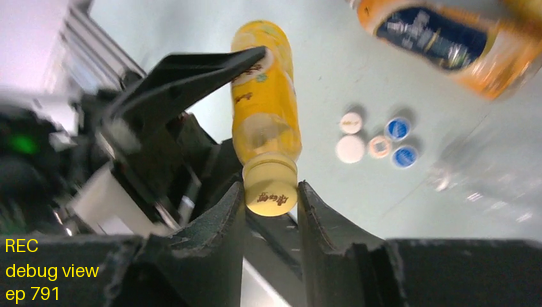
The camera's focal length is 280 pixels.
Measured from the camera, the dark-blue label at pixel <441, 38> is 28.4 cm away.
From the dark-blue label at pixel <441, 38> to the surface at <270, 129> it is 23.7 cm.
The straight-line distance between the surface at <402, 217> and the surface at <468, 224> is 7.6 cm.
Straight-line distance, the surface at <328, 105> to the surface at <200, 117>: 22.6 cm.
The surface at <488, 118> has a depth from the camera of 32.1 cm.
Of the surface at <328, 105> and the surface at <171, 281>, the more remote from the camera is the surface at <328, 105>.
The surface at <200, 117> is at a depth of 48.5 cm.
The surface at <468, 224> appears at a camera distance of 34.5 cm.
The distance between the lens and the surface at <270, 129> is 16.6 cm.
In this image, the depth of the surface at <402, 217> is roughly 37.5 cm.
